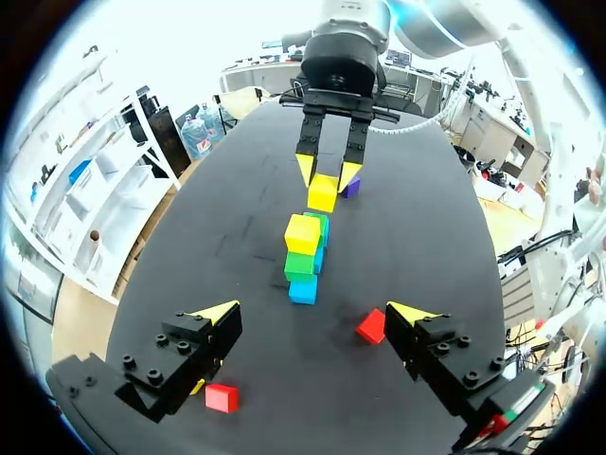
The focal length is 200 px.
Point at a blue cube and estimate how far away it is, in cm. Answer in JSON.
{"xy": [301, 293], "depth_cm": 22.1}
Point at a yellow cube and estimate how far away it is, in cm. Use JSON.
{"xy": [301, 236], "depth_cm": 19.5}
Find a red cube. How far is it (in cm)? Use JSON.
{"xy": [371, 329], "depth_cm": 19.5}
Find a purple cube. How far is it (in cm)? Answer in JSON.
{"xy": [352, 189], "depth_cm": 33.4}
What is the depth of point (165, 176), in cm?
138.1
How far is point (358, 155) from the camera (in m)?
0.198
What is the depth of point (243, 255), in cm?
28.5
